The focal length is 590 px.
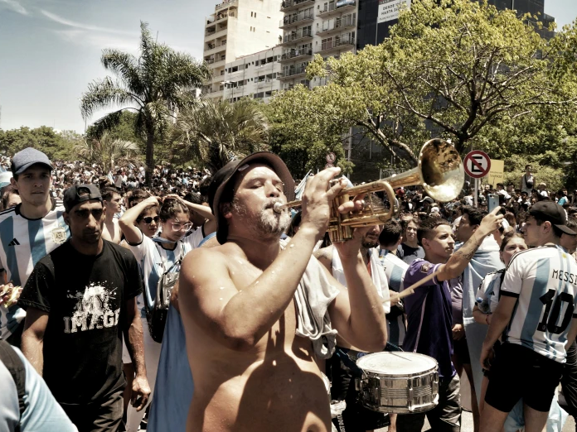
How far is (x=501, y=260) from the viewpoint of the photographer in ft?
19.9

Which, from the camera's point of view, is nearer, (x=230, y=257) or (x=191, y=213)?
(x=230, y=257)

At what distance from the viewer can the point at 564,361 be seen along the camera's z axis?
175 inches

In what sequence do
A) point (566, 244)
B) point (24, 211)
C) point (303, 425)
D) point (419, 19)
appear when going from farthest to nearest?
point (419, 19) → point (566, 244) → point (24, 211) → point (303, 425)

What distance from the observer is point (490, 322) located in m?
4.75

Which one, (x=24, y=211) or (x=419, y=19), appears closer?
(x=24, y=211)

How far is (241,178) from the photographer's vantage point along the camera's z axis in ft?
8.82

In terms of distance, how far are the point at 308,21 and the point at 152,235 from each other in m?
72.2

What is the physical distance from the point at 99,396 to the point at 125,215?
6.51 feet

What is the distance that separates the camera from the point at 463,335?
5.68m

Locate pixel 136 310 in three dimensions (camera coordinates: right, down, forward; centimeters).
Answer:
(-105, 66, 406)

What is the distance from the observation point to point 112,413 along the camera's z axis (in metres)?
3.73

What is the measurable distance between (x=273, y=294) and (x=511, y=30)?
2182 centimetres

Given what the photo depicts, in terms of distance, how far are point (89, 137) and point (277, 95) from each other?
14666 millimetres

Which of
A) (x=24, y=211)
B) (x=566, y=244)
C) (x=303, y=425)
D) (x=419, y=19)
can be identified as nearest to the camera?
(x=303, y=425)

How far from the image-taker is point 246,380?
233 centimetres

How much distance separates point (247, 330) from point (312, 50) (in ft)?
241

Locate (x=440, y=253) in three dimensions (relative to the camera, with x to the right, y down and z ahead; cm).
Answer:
(133, 33, 515)

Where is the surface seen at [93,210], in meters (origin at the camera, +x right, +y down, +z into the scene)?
(-1.26, -0.03, 3.78)

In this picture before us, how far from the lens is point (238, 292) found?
2189 millimetres

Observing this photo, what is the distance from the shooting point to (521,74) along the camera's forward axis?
71.6 ft

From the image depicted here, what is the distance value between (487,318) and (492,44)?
58.7ft

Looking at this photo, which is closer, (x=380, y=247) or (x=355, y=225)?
(x=355, y=225)
